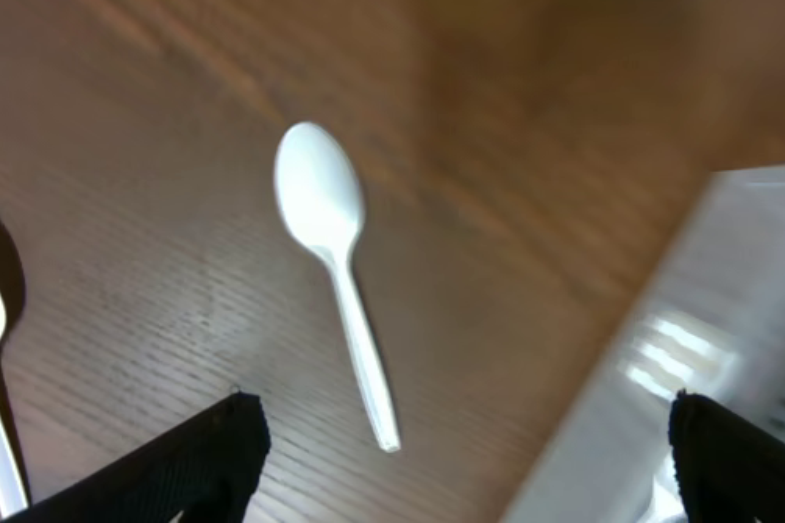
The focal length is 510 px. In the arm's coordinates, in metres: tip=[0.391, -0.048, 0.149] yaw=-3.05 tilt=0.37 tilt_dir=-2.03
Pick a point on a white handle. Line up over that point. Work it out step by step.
White handle: pixel (367, 364)
Where the gripper would land: (396, 265)
Offset right in the picture ≈ -0.016 m
Offset up in the picture ≈ -0.050 m
Picture right, in the arm's axes = (cos(yaw), sin(yaw)) = (cos(-3.05), sin(-3.05)) = (-0.996, -0.091)
Picture up, in the arm's axes = (-sin(yaw), cos(yaw)) = (0.091, -0.996)
Move = offset right × picture right + offset up × picture up = -0.016 × (-0.996, -0.091) + (-0.050) × (0.091, -0.996) = (0.011, 0.051) m
Target = tip + move = (0.391, -0.048) + (0.011, 0.051) = (0.402, 0.003) m
Distance to move = √(0.011² + 0.051²) = 0.052 m
Lined up before moving (within 0.02 m)? 0.052 ≥ 0.02, so no
